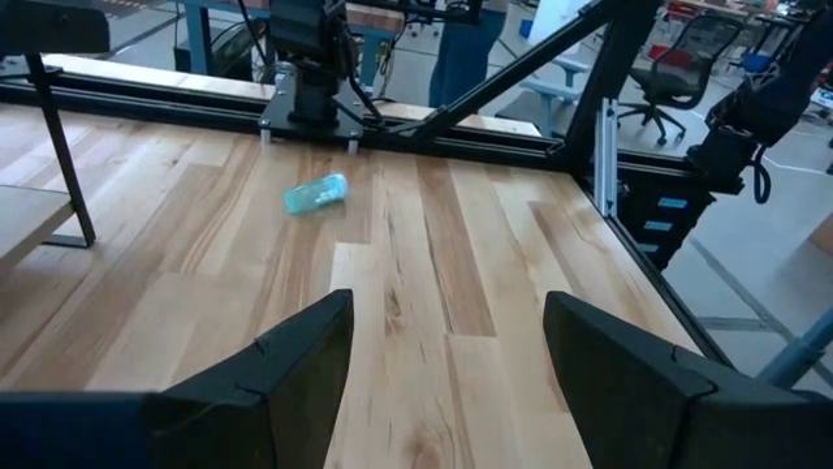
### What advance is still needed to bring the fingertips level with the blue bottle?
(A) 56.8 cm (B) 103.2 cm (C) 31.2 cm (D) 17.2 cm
(C)

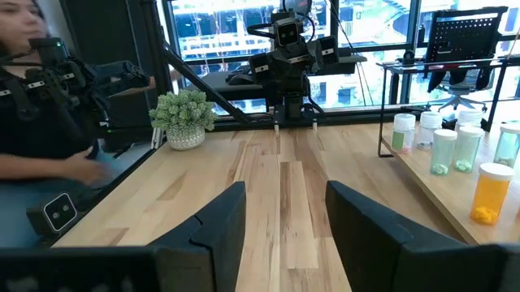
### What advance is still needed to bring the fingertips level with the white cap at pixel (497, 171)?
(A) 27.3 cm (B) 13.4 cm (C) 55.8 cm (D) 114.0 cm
(B)

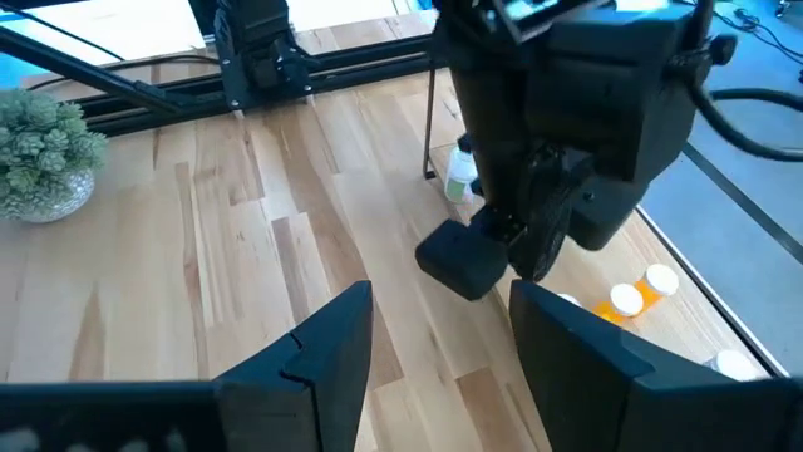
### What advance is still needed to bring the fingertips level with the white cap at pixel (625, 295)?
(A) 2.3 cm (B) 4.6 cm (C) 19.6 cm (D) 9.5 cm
(C)

